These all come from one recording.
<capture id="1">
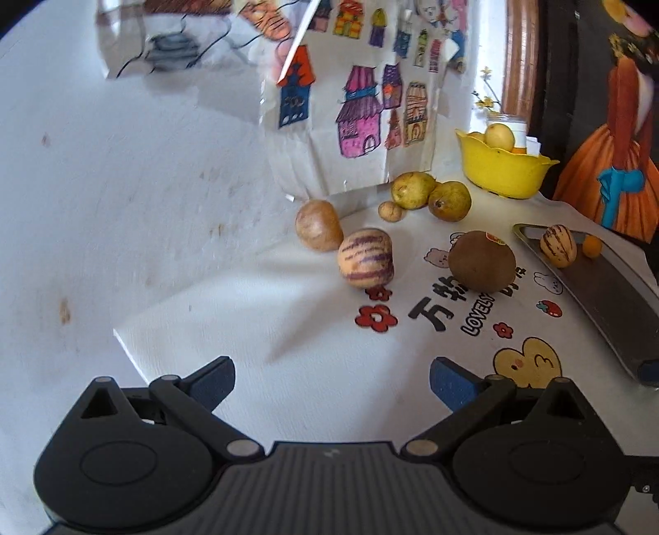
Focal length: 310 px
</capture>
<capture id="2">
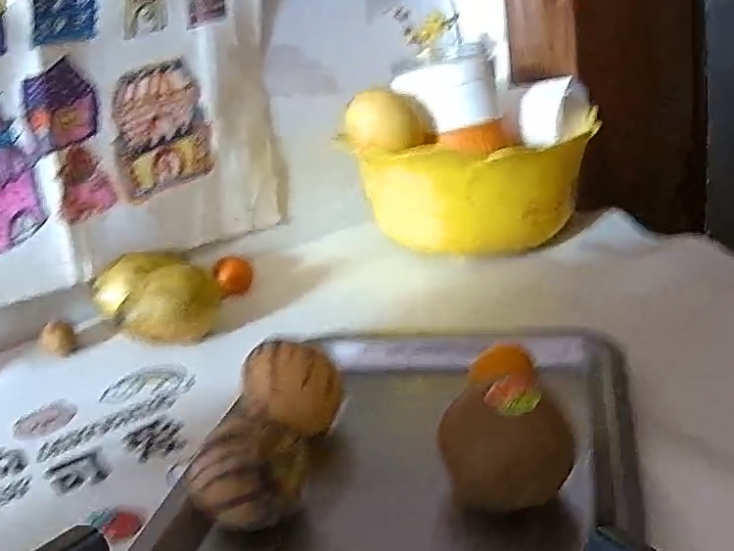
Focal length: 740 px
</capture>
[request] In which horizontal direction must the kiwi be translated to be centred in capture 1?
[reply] left
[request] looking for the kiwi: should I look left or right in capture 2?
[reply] right
